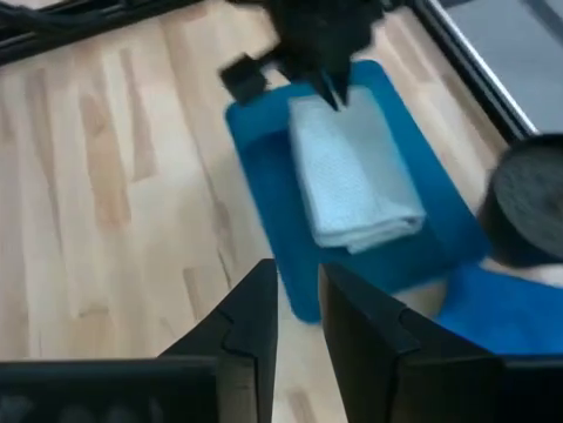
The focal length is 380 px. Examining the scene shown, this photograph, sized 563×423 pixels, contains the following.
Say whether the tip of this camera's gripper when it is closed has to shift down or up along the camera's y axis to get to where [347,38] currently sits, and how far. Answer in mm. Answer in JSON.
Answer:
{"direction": "up", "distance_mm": 147}

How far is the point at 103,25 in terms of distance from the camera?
1.883ft

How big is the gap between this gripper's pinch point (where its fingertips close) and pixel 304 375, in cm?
29.7

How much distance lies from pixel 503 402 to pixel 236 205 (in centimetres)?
41.7

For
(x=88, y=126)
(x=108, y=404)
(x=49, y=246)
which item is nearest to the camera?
(x=108, y=404)

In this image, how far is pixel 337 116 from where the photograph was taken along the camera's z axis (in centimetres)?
45.0

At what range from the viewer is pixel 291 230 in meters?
0.429

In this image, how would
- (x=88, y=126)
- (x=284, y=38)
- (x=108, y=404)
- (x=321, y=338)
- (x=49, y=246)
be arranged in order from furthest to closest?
(x=88, y=126), (x=49, y=246), (x=321, y=338), (x=284, y=38), (x=108, y=404)

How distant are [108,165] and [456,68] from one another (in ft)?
1.541

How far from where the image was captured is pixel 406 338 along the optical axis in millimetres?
65

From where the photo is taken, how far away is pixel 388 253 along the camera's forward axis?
1.349 feet

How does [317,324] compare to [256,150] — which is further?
[256,150]

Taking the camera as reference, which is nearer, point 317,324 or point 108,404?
point 108,404

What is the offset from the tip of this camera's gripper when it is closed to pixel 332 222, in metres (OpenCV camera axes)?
(0.044, -0.007, 0.280)

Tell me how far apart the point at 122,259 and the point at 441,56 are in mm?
485

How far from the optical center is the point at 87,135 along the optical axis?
503 millimetres

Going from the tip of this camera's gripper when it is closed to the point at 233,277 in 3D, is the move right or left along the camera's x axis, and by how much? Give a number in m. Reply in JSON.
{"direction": "left", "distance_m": 0.059}

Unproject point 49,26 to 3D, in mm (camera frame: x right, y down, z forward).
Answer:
(-342, -272, 546)

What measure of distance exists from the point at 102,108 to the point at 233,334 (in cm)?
54.1

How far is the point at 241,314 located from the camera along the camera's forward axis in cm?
7.1

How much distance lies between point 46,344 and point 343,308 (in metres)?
0.424

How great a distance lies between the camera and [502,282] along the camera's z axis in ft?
1.266

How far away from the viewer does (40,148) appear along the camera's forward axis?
1.638ft

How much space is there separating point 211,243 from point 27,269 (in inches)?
8.56

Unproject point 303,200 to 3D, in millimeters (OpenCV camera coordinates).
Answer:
(24, -12, 432)

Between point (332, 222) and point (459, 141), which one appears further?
point (459, 141)

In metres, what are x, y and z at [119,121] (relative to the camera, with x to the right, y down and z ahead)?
(-0.221, -0.122, 0.510)
